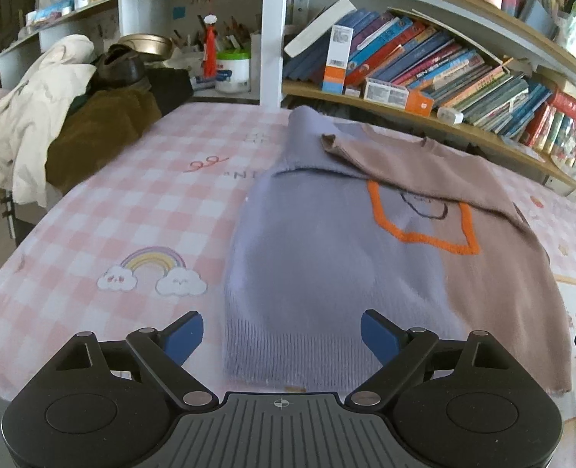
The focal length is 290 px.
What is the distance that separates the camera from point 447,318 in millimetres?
205

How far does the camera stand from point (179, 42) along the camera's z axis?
0.631 m

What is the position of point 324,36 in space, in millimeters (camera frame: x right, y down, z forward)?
(74, -393, 470)

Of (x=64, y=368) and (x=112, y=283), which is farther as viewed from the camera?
(x=112, y=283)

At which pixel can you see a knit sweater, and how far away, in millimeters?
[320,257], 242 millimeters

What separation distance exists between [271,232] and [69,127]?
387 mm

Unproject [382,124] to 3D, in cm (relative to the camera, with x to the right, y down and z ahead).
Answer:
(24.4, -28.3, 67.8)

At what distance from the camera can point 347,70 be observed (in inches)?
20.93

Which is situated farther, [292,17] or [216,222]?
[292,17]

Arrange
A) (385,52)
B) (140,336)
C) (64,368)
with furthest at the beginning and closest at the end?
(385,52), (140,336), (64,368)

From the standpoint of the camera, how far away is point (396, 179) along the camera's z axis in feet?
1.104

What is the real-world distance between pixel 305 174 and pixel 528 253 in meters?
0.315

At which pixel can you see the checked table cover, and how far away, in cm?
(128, 219), 27.5 cm

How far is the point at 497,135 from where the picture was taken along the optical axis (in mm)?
523

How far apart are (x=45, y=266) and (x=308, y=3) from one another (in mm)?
810

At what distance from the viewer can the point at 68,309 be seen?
0.615ft

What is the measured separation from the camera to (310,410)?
0.054 m

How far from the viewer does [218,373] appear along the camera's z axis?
17.2 centimetres

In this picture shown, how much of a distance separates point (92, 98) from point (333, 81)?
459mm
